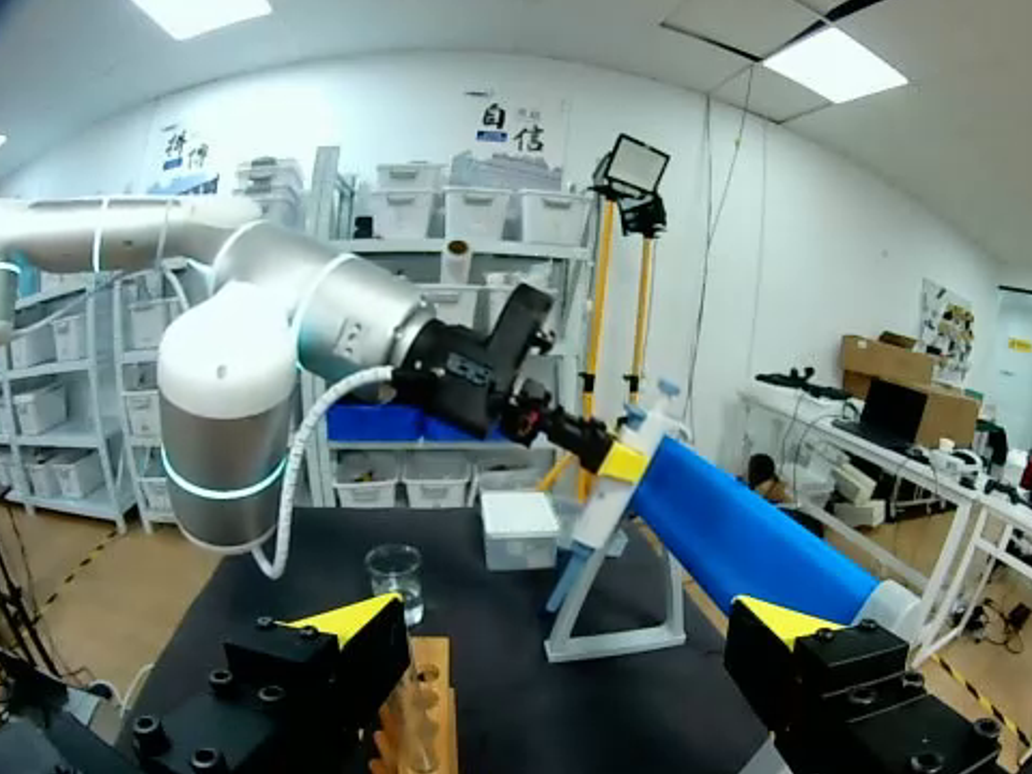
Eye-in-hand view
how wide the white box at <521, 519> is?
The width of the white box at <521, 519> is 10.2 centimeters.

